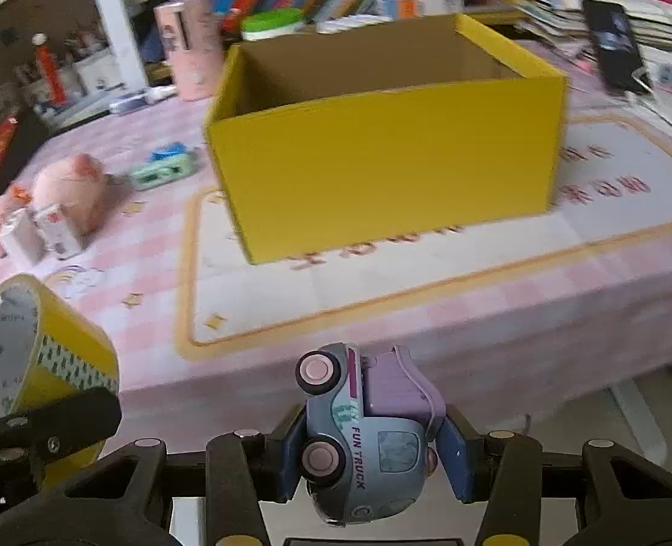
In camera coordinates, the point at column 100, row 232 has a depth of 427 mm.
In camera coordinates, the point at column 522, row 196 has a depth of 331 mm.
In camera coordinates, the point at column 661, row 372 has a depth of 978 mm.
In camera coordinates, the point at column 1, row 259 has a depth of 441 mm.
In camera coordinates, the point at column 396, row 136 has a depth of 287 mm.
